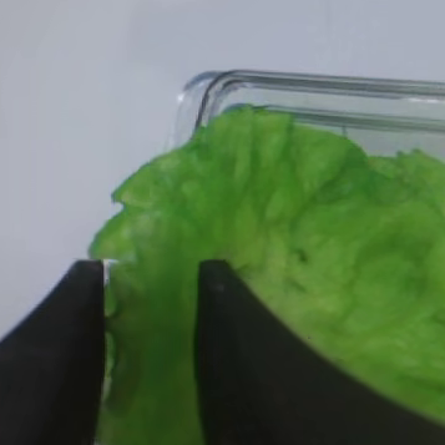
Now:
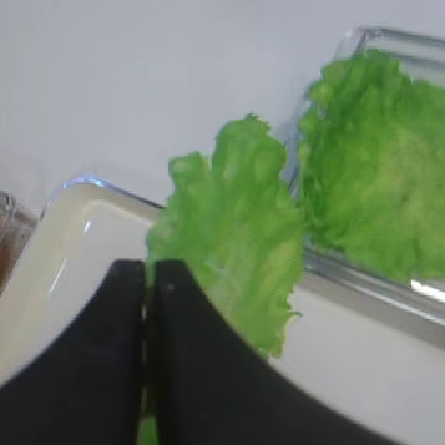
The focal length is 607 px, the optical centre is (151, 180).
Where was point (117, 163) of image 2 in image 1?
out of view
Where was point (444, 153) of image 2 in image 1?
[418, 296]
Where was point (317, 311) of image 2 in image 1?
out of view
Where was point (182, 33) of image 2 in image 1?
[3, 101]
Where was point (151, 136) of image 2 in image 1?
out of view
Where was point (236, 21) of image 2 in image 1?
[71, 72]
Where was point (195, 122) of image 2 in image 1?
[31, 244]
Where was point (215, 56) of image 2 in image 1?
[48, 132]
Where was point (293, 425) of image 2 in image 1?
on the gripper
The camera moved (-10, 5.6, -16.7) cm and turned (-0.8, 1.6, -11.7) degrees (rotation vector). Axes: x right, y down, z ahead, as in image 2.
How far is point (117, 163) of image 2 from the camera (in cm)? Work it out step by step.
Same point in image 1: out of view, so can't triangulate
Depth ≈ 46.4 cm
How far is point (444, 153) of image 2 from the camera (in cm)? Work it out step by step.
Same point in image 1: (418, 296)
Lens distortion: small
With the camera's turn undone = (418, 296) rotated by (0.8, -1.6, 11.7) degrees = (370, 335)
Shift in y = 335 - 153 = 182 px
Pixels from centre = 335 - 180 = 155 px
Depth = (focal length * move down - pixels from centre * move ahead) / shift = (607 * 5.6 - 155 * (-16.7)) / 182 = (3399.2 - (-2588.5)) / 182 = 5987.7 / 182 = 32.9 cm
